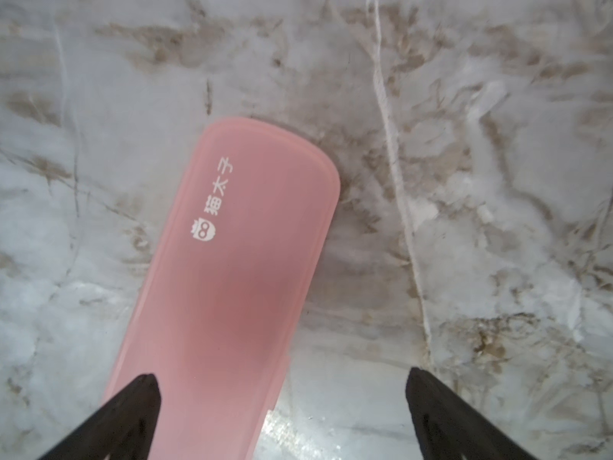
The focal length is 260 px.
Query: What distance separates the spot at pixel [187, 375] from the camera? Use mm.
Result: approx. 130 mm
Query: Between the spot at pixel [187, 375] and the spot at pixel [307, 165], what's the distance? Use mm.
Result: approx. 124 mm
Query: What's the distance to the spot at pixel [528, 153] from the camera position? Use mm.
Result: approx. 167 mm
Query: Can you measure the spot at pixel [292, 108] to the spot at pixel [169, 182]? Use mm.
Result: approx. 78 mm
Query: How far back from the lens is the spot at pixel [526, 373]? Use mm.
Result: approx. 159 mm
